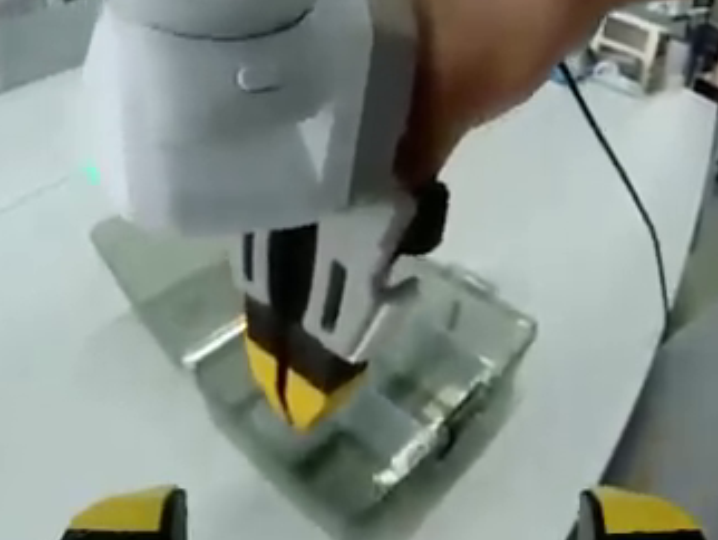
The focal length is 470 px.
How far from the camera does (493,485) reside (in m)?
0.232

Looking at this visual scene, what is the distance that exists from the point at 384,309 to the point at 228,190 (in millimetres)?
68

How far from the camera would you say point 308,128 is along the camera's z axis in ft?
0.294

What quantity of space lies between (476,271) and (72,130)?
59.4 centimetres

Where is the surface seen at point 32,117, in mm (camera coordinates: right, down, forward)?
(-567, -271, 647)

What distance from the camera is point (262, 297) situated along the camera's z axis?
0.578ft

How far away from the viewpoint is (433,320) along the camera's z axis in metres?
0.311

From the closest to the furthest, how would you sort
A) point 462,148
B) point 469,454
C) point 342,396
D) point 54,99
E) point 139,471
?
point 342,396
point 139,471
point 469,454
point 462,148
point 54,99

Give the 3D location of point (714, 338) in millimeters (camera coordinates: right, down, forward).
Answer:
(253, 45, 265)

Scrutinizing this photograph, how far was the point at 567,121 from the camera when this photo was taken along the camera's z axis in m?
0.720

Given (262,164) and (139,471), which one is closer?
(262,164)

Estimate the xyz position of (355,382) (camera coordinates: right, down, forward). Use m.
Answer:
(-0.001, 0.043, 0.179)

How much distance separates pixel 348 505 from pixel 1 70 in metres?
1.132

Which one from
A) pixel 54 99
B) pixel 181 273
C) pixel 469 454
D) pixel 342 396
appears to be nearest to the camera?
pixel 342 396

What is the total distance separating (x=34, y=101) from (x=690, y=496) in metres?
1.069

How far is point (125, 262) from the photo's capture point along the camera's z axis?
0.265 m

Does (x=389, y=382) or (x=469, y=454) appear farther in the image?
(x=389, y=382)

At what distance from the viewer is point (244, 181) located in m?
0.089

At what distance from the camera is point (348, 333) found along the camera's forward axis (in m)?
0.150

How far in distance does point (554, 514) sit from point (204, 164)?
0.798ft

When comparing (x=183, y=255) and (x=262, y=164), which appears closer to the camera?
(x=262, y=164)

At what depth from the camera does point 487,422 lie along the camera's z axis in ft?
0.867

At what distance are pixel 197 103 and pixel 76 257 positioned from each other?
0.358 metres
